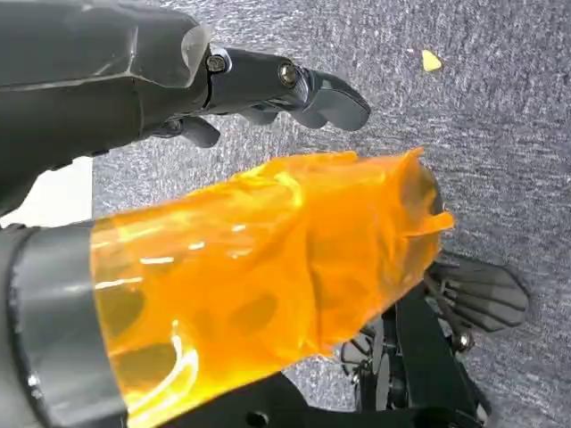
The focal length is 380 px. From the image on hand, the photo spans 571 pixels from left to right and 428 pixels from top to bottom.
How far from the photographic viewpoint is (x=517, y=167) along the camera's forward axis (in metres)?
0.458

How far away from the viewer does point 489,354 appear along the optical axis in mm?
495

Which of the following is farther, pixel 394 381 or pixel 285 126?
pixel 285 126

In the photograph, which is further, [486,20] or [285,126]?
[285,126]

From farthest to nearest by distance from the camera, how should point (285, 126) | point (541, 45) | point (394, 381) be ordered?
point (285, 126) → point (541, 45) → point (394, 381)

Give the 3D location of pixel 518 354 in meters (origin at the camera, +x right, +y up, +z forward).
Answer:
(0.284, -0.171, 0.475)

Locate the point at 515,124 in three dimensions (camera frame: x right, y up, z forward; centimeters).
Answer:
(26.6, 10.4, 45.5)

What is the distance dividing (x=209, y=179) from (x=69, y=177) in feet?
1.772

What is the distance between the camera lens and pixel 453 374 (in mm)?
278

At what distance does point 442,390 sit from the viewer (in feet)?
0.856

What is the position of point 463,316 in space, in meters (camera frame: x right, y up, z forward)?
(0.228, -0.133, 0.501)

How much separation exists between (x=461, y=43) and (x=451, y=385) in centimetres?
40.4

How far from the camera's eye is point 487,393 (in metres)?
0.500

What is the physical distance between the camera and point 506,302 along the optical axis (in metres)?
0.472

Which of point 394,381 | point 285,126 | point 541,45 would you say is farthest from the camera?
point 285,126

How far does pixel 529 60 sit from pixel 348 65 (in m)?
0.226

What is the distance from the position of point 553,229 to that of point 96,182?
1.005 metres

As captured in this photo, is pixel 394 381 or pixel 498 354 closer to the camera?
pixel 394 381

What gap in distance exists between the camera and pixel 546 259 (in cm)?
45.0

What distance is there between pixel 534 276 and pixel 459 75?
0.259 m

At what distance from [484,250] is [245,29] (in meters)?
0.522

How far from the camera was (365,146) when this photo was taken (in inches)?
22.15

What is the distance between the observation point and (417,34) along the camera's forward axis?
1.664 feet
